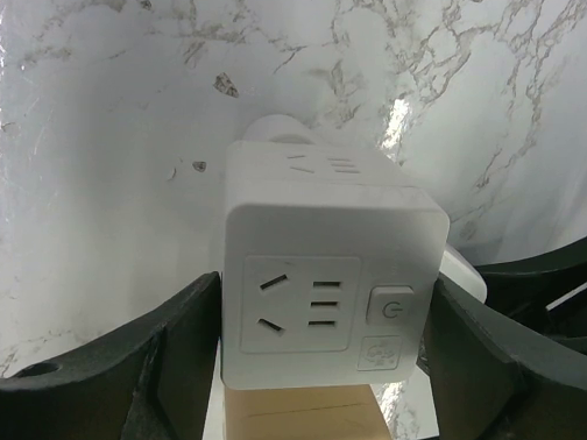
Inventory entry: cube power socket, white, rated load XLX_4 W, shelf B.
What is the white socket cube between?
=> Two black gripper fingers
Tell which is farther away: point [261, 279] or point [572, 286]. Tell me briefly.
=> Point [572, 286].
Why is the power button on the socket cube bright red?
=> The power button isn't red; it's white like the rest of the cube.
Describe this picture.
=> A white cube-shaped power socket with a button is held between black gripper fingers over a white marble-patterned surface, with a brown object near the bottom edge.
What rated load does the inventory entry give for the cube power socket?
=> The entry gives a rated load of XLX_4 W.
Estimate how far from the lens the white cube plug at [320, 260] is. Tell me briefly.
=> Roughly 11.5 cm.
